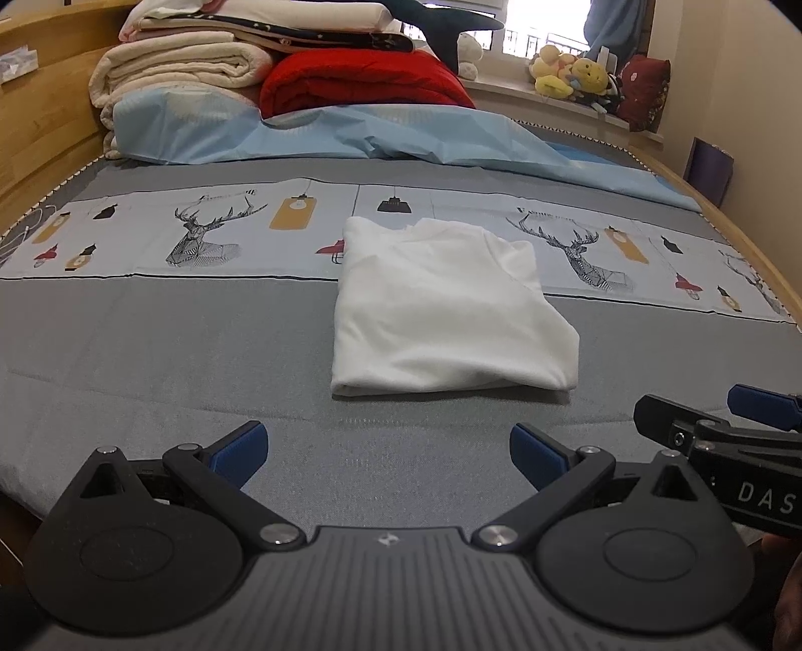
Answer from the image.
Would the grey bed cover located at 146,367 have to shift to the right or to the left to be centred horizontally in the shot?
right

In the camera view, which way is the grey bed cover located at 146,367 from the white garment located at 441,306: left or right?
left

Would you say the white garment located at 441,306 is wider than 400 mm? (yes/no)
no

